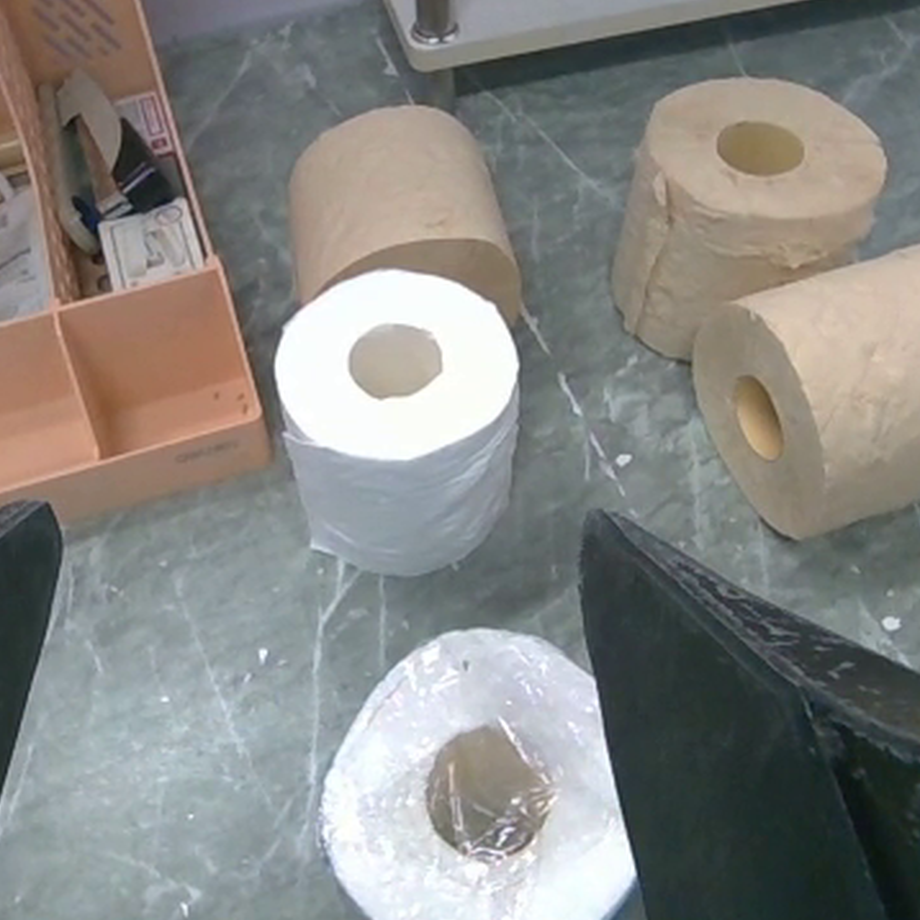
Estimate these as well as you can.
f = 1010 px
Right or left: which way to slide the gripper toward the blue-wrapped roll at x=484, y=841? right
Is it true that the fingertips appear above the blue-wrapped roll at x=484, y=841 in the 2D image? yes
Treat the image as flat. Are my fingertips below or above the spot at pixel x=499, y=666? above
